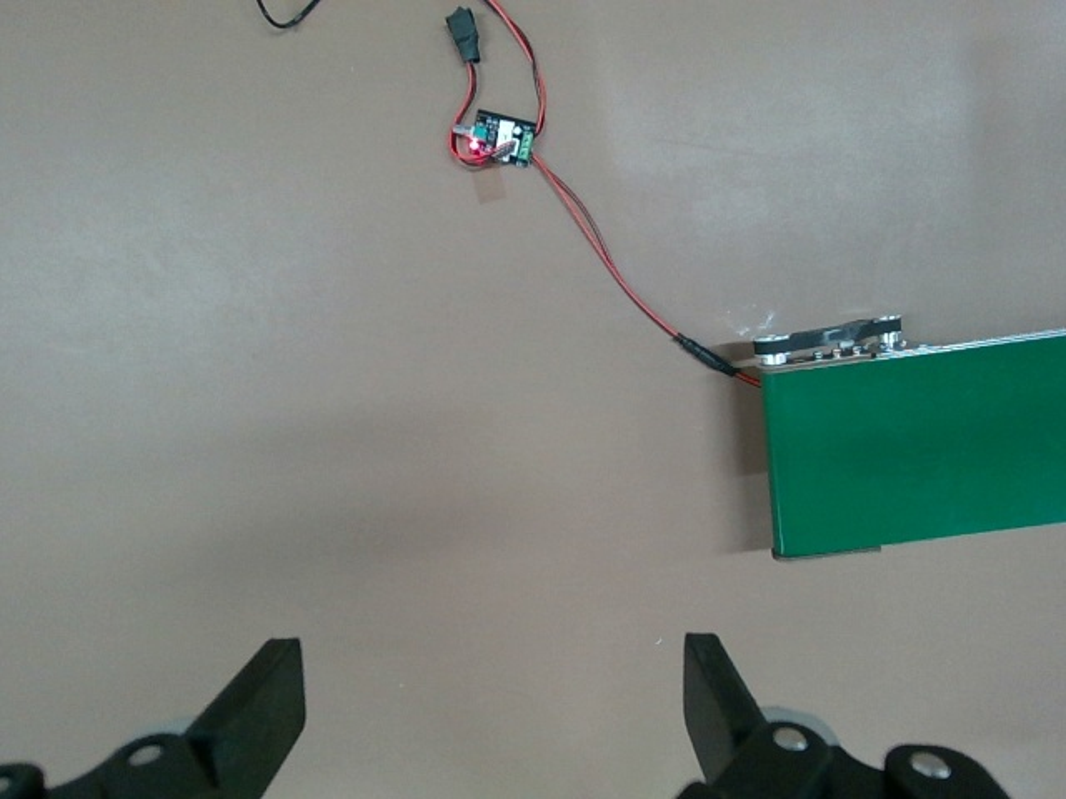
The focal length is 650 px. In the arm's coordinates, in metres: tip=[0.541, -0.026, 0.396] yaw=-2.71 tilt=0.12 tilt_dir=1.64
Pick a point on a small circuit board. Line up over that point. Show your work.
Small circuit board: pixel (493, 129)
Where the gripper would land: (545, 386)
Error right in the picture ≈ -0.038 m
Error up in the picture ≈ 0.210 m
Picture right, in the arm's axes = (cos(yaw), sin(yaw)) = (cos(-2.71), sin(-2.71)) = (-0.908, -0.418)
Picture up, in the arm's axes = (-sin(yaw), cos(yaw)) = (0.418, -0.908)
Move = error right × picture right + error up × picture up = -0.038 × (-0.908, -0.418) + 0.210 × (0.418, -0.908) = (0.122, -0.175) m
New position = tip + move = (0.541, -0.026) + (0.122, -0.175) = (0.663, -0.201) m
Distance to move = √(0.122² + (-0.175)²) = 0.213 m
Lined up before moving (within 0.02 m)? 0.213 ≥ 0.02, so no
